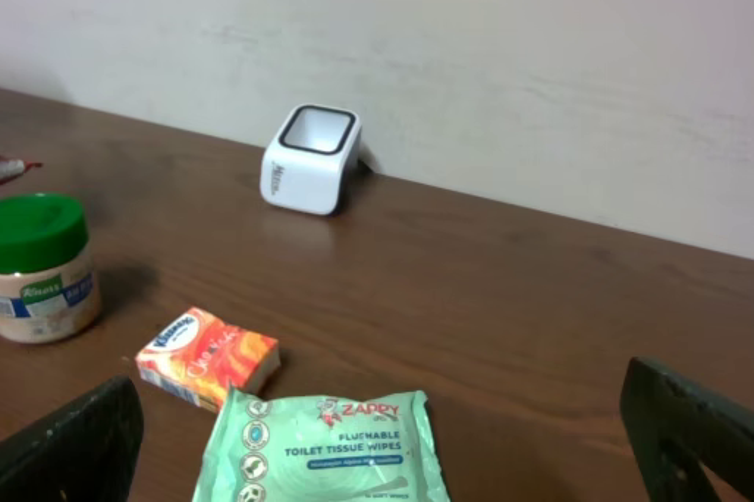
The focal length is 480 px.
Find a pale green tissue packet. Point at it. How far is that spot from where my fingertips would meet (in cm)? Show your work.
Where the fingertips would meet: pixel (370, 410), depth ≈ 9.5 cm
Pale green tissue packet: pixel (314, 448), depth ≈ 24.1 cm
Ahead = object depth − fingertip depth = 24.1 − 9.5 = 14.6 cm
Right of the fingertips ≈ -2.9 cm
Down from the fingertips ≈ 7.3 cm
Distance = √(ahead² + right² + down²) = √(14.6² + (-2.9)² + 7.3²) = 16.6 cm
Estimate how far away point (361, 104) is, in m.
0.604
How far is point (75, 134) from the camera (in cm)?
64.1
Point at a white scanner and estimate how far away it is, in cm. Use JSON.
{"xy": [311, 151], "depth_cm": 50.5}
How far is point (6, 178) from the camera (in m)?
0.359
